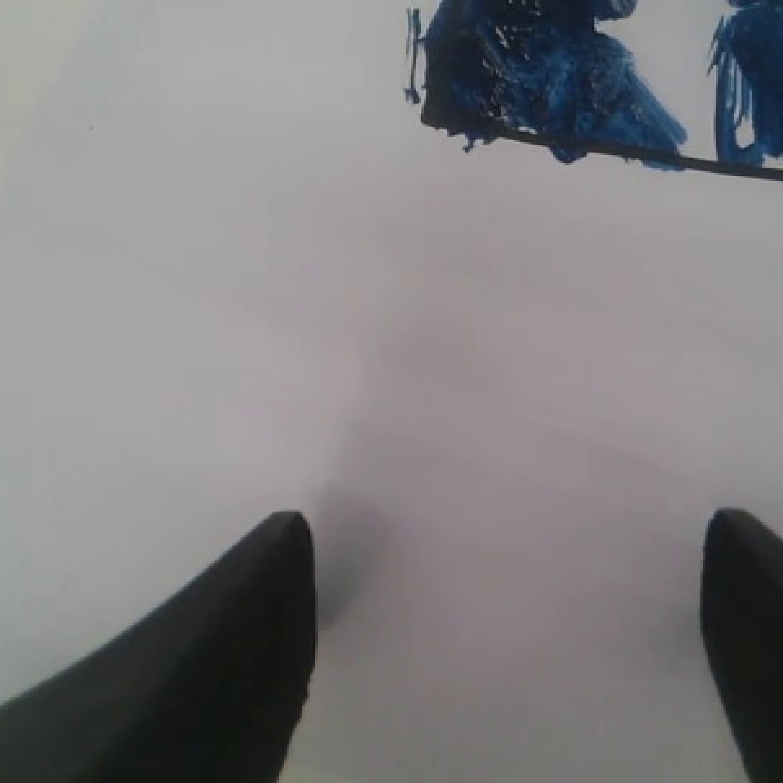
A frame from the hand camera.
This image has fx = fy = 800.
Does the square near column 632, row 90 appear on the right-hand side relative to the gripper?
Yes

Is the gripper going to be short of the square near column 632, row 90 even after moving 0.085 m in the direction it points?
No

